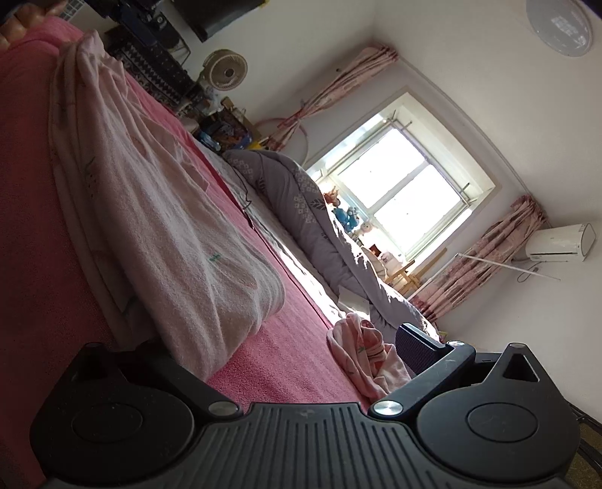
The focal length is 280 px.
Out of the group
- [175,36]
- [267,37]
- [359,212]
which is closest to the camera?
[175,36]

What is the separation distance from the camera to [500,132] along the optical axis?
2128mm

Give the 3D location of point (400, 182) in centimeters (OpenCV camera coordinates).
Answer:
(113.7, -91.0, 323.1)

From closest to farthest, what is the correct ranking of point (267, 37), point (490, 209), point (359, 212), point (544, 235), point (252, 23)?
1. point (252, 23)
2. point (267, 37)
3. point (544, 235)
4. point (490, 209)
5. point (359, 212)

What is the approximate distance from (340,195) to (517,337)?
2505mm

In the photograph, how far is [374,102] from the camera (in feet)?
8.541

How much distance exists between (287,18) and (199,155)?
1.924 metres

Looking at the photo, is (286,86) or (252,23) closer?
(252,23)

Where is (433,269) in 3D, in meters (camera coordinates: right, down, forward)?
(1.214, 0.111, 2.522)

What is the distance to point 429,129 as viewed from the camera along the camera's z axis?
9.310 feet

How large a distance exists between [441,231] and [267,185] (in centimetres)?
249.8

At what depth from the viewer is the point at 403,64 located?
2516mm

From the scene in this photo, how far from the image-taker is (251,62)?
187.6 cm

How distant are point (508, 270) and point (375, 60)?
2.613 m

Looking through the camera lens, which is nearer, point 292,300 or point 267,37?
point 292,300

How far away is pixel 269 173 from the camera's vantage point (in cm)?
119.8

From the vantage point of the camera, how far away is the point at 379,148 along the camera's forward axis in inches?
129.55

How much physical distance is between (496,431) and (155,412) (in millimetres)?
73

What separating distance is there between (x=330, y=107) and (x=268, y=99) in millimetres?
640

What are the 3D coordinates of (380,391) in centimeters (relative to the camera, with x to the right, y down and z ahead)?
(10.7, 19.6, 37.0)

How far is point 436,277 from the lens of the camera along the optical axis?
7.529 feet

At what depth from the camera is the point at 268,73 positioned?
7.003 ft

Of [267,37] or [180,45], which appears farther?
[267,37]
